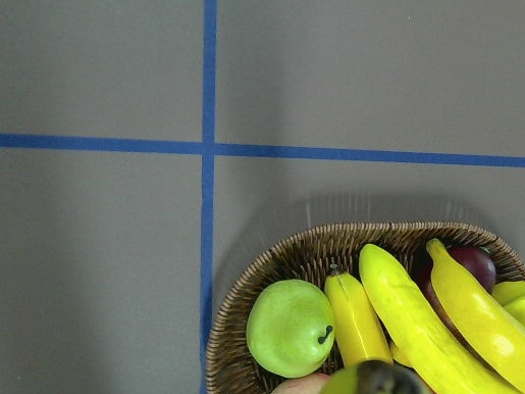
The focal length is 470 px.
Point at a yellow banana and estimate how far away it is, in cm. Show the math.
Position in the image: (524, 359)
Edge pixels: (480, 353), (513, 318)
Apparent size = sqrt((513 - 480)**2 + (353 - 318)**2) = 48 px
True size ~ 3.5 cm
Depth = focal length * true size / apparent size = 470 * 3.5 / 48 = 34.3 cm
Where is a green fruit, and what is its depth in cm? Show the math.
Position in the image: (291, 324)
Edge pixels: (290, 279), (290, 377)
Apparent size = 377 - 279 = 98 px
True size ~ 7.5 cm
Depth = focal length * true size / apparent size = 470 * 7.5 / 98 = 36.0 cm
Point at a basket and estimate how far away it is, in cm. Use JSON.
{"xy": [239, 385], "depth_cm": 40.1}
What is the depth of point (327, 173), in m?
0.419
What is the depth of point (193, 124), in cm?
38.3
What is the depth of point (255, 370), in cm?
41.5
